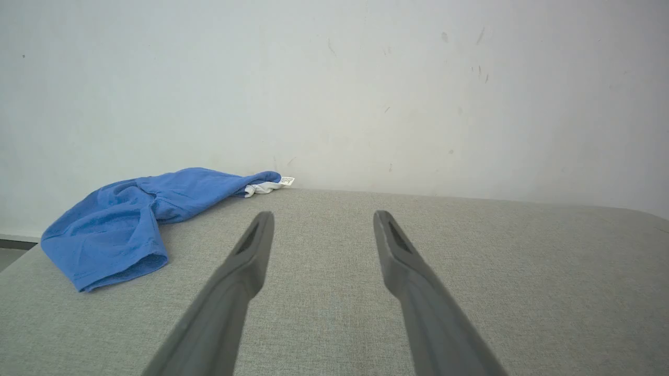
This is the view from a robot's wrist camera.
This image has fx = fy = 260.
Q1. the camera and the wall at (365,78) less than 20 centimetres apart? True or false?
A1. False

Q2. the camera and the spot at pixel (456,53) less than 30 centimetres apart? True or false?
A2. False

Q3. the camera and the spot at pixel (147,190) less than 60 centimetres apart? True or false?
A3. True

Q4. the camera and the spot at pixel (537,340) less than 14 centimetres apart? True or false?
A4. False

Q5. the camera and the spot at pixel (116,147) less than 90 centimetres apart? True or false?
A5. True

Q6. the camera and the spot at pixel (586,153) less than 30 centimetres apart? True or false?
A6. False

